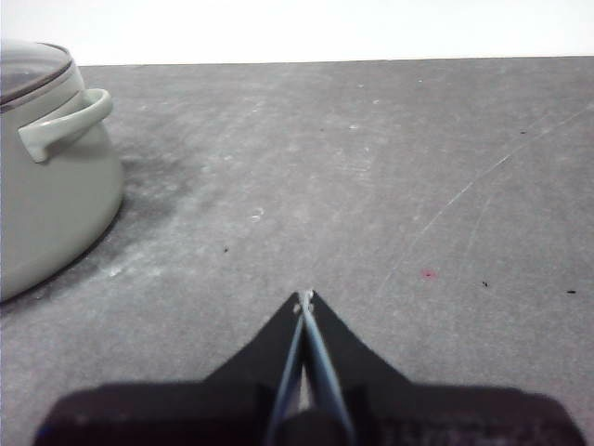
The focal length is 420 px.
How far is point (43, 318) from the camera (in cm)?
29.6
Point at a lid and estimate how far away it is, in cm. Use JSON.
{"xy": [50, 59], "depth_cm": 33.2}
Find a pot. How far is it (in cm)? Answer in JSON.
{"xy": [62, 176], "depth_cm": 29.5}
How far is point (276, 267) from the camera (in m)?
0.318
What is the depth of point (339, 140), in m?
0.483
